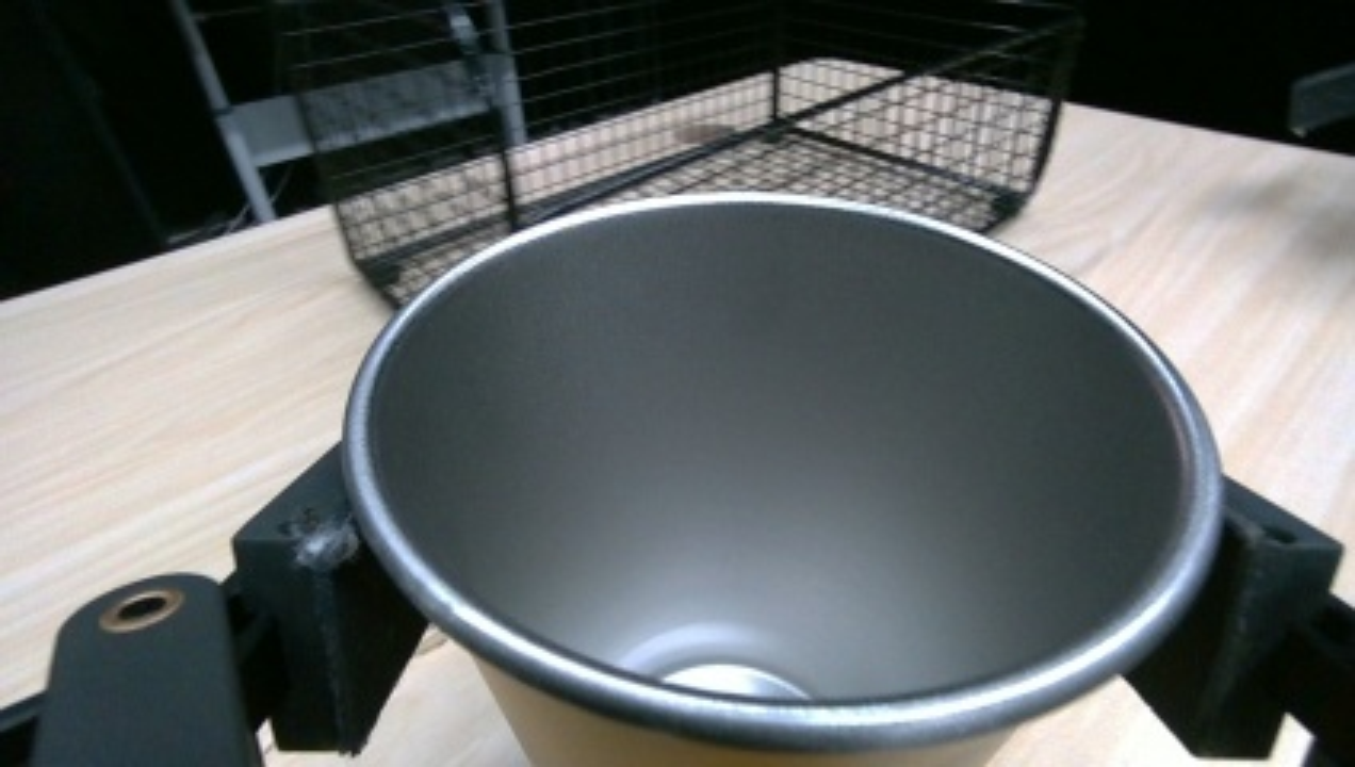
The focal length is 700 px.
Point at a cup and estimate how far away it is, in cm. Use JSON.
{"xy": [781, 464], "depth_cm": 12.2}
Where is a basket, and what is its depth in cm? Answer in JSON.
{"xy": [640, 145], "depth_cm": 52.1}
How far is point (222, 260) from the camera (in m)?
0.390
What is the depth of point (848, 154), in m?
0.478
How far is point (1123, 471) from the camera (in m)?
0.075
